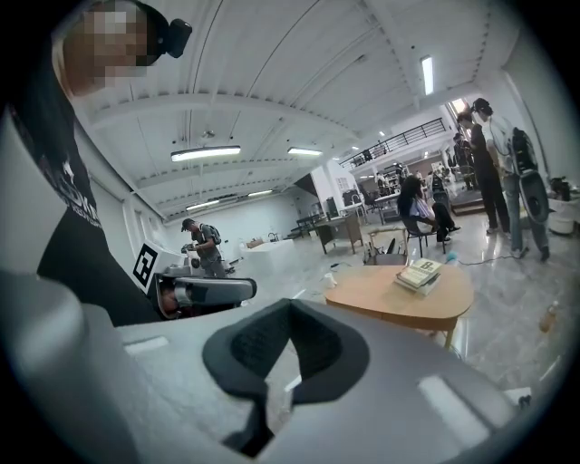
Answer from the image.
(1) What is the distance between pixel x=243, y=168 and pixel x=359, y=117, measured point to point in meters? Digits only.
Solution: 3.25
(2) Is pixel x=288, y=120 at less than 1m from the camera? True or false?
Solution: False
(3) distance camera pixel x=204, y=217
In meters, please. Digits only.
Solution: 4.20
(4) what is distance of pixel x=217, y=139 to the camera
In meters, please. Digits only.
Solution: 2.07
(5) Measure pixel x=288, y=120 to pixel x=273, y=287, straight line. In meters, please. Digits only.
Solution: 3.22
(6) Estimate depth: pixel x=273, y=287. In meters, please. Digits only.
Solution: 2.39
